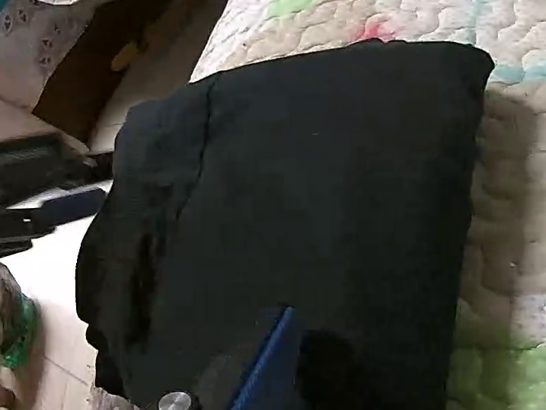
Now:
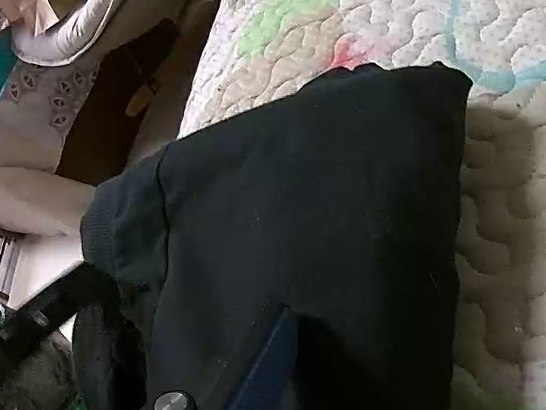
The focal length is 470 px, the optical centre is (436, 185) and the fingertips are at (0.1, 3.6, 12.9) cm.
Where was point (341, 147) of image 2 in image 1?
[391, 96]
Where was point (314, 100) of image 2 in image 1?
[362, 55]
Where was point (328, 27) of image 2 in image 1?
[360, 6]
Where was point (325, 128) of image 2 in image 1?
[372, 78]
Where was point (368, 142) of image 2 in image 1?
[415, 96]
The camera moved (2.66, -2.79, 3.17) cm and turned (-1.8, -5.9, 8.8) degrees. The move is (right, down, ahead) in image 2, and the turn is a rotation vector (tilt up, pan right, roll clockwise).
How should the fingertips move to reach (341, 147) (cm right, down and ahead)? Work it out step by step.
Match in image 1: (391, 96)
Lens distortion: small
Corrected for the turn = (391, 96) rotated by (1.8, 5.9, -8.8) degrees = (425, 85)
Disparity in x = 425 - 341 = 84 px
Pixels from centre = 425 - 436 = -11 px
Depth = (focal length × move right - pixels from centre × move ahead) / disparity = (470 × 2.66 - (-11) × 3.17) / 84 = (1250.2 - (-34.87)) / 84 = 1285.07 / 84 = 15.3 cm
Right of the camera = (x - centre x) × depth / focal length = (341 - 436) × 15.3 / 470 = -3.1 cm
Down from the camera = (y - centre y) × depth / focal length = (147 - 185) × 15.3 / 470 = -1.2 cm
Offset = (right, down, depth) - fingertips = (-3.1, -1.2, 15.3) - (0.1, 3.6, 12.9) = (-3.2, -4.8, 2.4) cm
If I closed now, would that point be between the fingertips? no
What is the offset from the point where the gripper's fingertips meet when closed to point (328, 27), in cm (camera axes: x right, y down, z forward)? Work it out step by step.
Match in image 1: (360, 6)
Lens distortion: large, but it has little effect on this depth
Corrected for the turn = (360, 6) rotated by (1.8, 5.9, -8.8) degrees = (381, 2)
Disparity in x = 381 - 328 = 53 px
Pixels from centre = 381 - 436 = -55 px
Depth = (focal length × move right - pixels from centre × move ahead) / disparity = (470 × 2.66 - (-55) × 3.17) / 53 = (1250.2 - (-174.35)) / 53 = 1424.55 / 53 = 26.9 cm
Right of the camera ≈ -6.6 cm
Down from the camera ≈ -9.5 cm
Offset = (right, down, depth) - fingertips = (-6.6, -9.5, 26.9) - (0.1, 3.6, 12.9) = (-6.7, -13.1, 14.0) cm
If I closed now, would that point be between the fingertips? no
